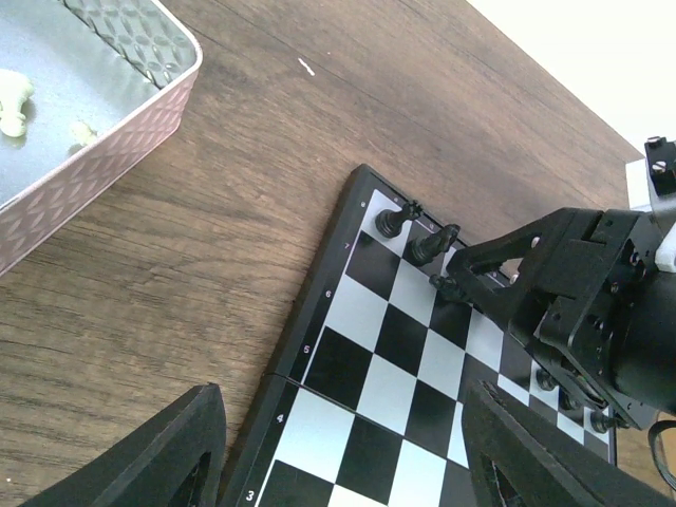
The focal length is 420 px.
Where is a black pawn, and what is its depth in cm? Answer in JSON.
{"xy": [391, 221], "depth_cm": 24.6}
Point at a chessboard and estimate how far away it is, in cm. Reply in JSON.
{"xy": [353, 421], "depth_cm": 20.0}
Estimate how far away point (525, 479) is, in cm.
6.5
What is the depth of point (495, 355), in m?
0.27
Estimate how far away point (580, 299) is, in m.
0.16
